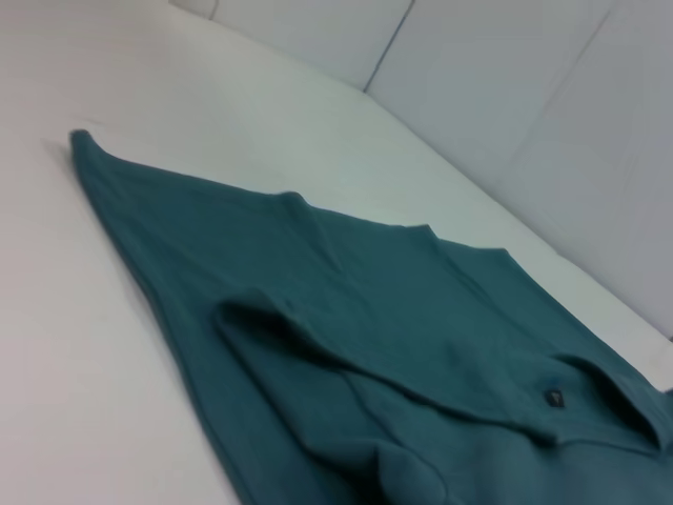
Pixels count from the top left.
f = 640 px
What distance separates the shirt at [401, 316] from the camera (mm)?
=> 462 mm, roughly.
Say which is nearer to the lens: point [276, 392] or point [88, 87].
=> Point [276, 392], by the look of it.
What's the distance from my viewpoint to point [519, 120] (mm)?
=> Looks like 1118 mm.
Who is nearer to the camera, point [45, 112] or point [189, 356]?
=> Looks like point [189, 356].
What is the depth value of point [314, 251] (mm)?
=> Depth: 477 mm.
